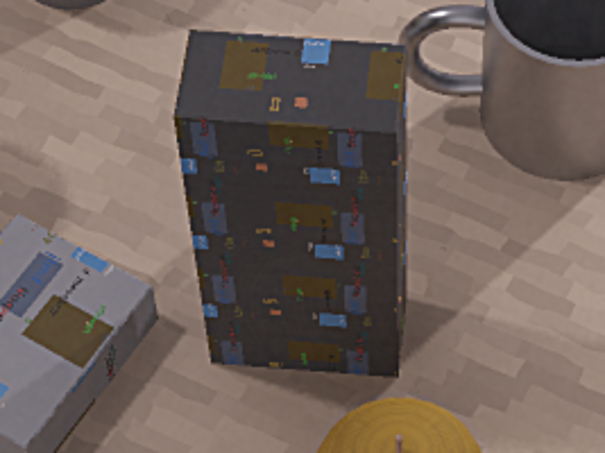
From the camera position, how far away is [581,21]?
94.9 centimetres

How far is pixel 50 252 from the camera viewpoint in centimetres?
88.9

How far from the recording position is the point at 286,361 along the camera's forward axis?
88.0 cm

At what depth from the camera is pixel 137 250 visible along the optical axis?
921 millimetres

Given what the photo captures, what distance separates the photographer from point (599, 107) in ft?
2.91

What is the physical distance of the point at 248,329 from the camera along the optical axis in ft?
2.83

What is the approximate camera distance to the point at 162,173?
37.06 inches

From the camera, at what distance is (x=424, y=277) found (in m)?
0.91

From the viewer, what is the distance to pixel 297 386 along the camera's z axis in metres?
0.88
